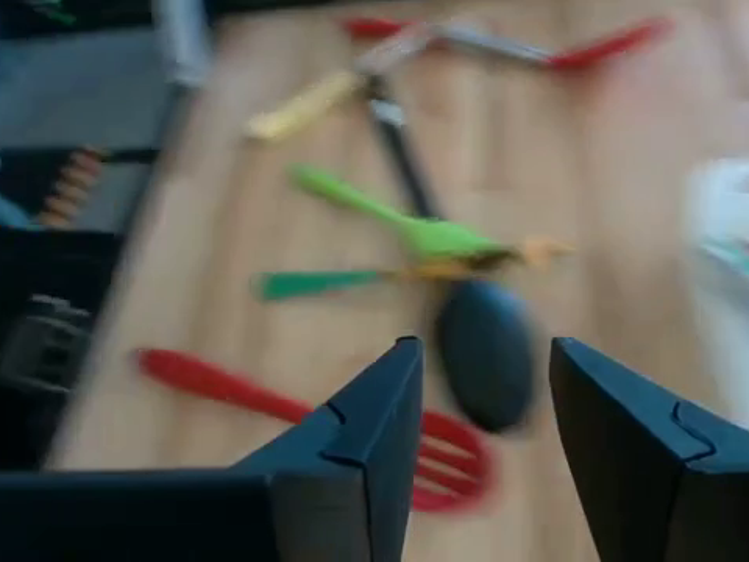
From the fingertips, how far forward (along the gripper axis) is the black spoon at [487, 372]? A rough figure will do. 183 mm
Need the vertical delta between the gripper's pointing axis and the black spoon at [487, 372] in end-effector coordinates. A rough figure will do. down 113 mm
